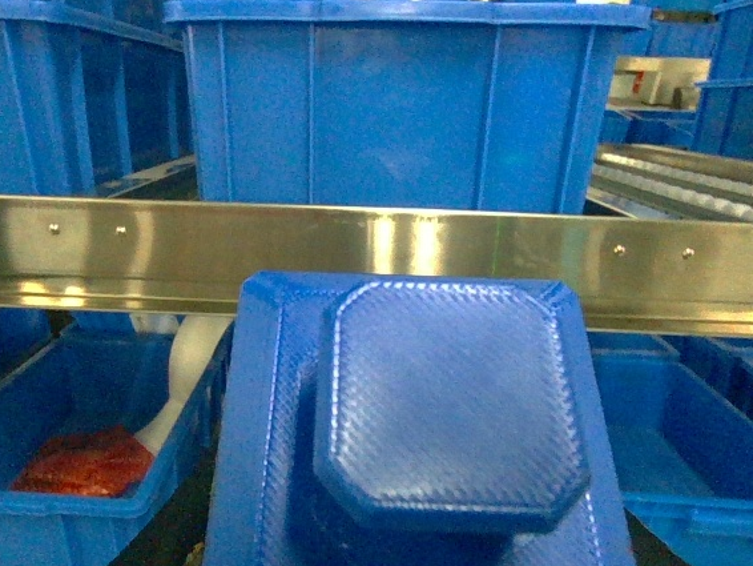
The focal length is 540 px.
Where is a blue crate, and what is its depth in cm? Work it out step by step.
Pixel: (450, 131)
Edge pixels: (190, 96), (601, 109)
Apparent span = √((601 − 190)² + (109 − 96)²) = 411 px
Real span ≈ 31.4 cm
Depth = focal length × real span / apparent span = 540 × 31.4 / 411 = 41.3 cm
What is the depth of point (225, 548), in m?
0.060
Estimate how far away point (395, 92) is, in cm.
40.5
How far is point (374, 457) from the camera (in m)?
0.057
